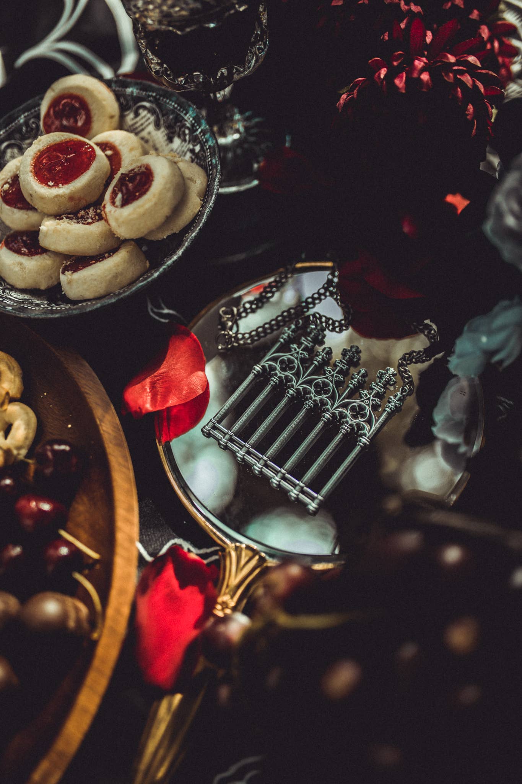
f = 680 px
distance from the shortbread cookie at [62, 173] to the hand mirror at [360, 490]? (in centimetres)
About 19.9 centimetres.
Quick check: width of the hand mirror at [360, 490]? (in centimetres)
About 12.9 centimetres.
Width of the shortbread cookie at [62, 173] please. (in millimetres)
About 42 millimetres.
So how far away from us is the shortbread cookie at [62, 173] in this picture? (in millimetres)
About 314 millimetres.
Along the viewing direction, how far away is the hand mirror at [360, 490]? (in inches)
About 12.1 inches.
